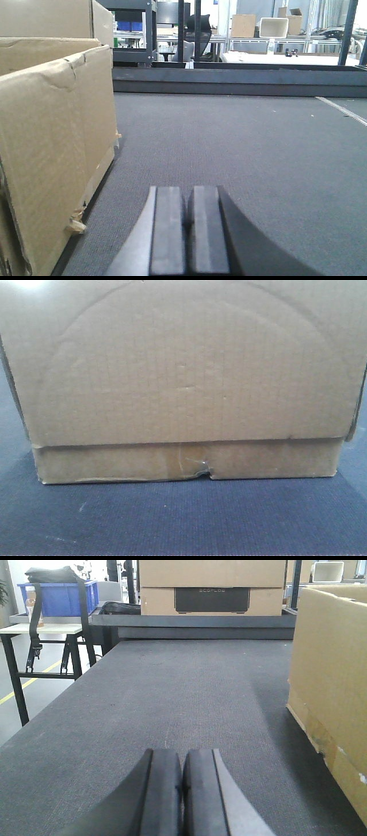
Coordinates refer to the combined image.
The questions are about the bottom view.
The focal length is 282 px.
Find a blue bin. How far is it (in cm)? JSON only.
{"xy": [57, 596], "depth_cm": 152.4}
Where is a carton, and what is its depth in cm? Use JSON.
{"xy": [330, 670], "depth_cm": 33.4}
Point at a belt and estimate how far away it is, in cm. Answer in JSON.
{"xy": [172, 698], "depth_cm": 55.9}
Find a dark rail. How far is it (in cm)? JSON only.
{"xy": [196, 619], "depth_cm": 101.0}
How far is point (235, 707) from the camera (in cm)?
51.3
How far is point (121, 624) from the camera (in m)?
1.012
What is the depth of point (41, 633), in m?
1.422
